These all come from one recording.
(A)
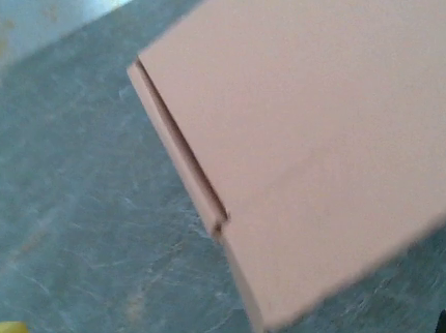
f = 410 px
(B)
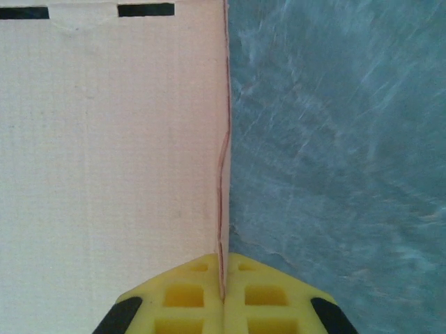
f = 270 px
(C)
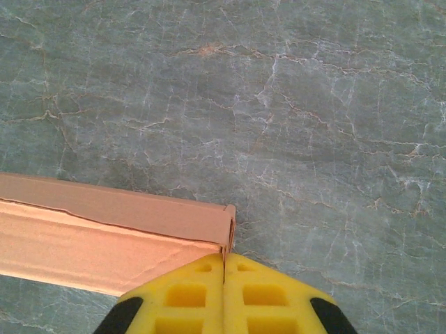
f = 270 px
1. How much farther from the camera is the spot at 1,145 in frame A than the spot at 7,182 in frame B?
9.7 inches
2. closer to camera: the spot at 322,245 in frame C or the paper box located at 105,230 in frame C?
The paper box located at 105,230 in frame C
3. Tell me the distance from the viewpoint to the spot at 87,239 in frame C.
Approximately 4.2 inches
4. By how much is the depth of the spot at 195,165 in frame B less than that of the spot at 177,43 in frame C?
5.0 inches
